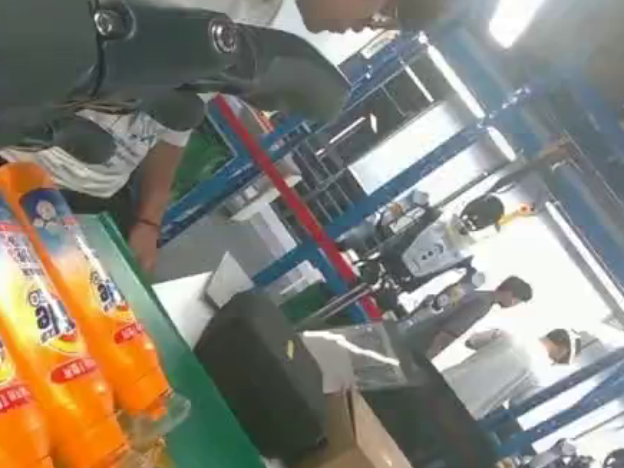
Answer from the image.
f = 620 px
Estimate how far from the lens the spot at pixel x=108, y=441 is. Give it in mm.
Estimated at 421 mm.
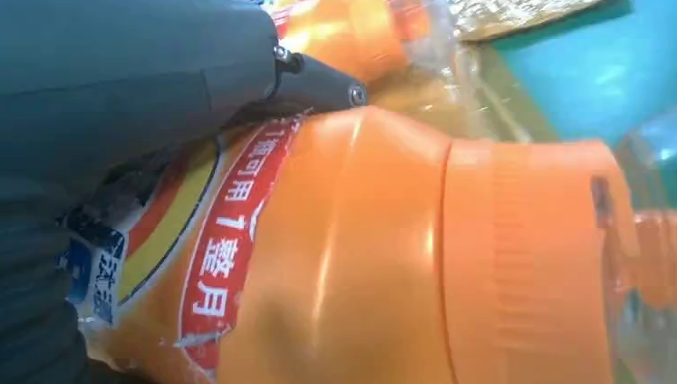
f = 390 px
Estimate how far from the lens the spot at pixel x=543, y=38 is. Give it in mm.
Estimated at 279 mm.
